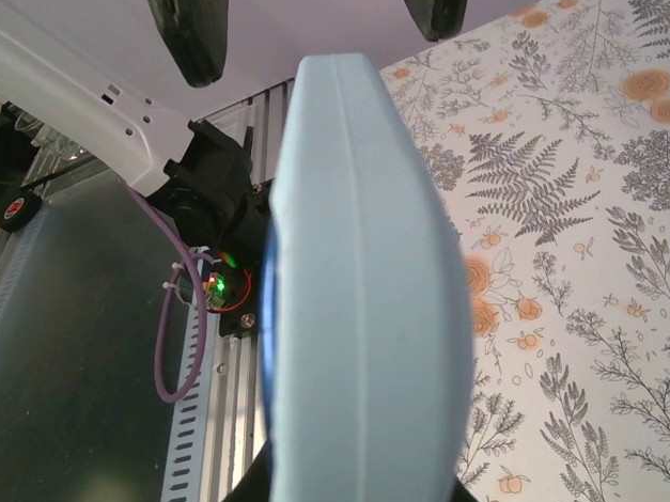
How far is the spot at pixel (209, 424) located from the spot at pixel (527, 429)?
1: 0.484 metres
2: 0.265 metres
2
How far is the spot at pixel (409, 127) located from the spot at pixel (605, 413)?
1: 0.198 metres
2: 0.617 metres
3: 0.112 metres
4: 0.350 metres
4
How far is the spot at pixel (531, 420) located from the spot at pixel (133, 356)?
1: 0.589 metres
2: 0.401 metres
2
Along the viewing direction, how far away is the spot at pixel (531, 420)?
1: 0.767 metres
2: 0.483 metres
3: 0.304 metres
3
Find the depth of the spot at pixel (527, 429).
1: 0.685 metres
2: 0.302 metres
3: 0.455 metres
2
